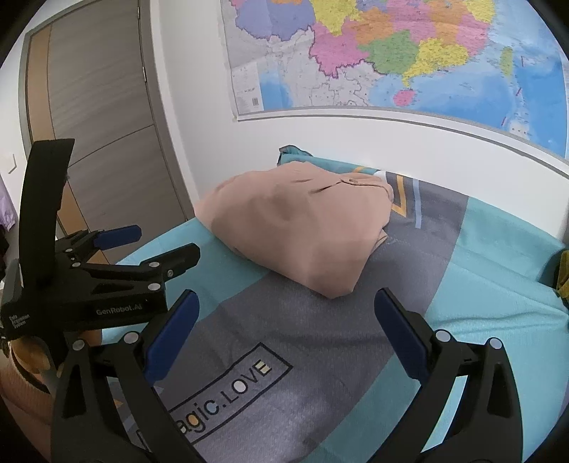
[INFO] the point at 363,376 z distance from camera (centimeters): 12.2
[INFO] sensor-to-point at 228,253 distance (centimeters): 25.2
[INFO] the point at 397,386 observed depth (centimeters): 10.9
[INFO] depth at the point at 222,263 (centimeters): 24.0
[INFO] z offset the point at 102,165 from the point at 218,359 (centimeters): 53.3
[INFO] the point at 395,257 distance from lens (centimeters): 21.1
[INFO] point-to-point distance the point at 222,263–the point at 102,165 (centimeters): 91.0
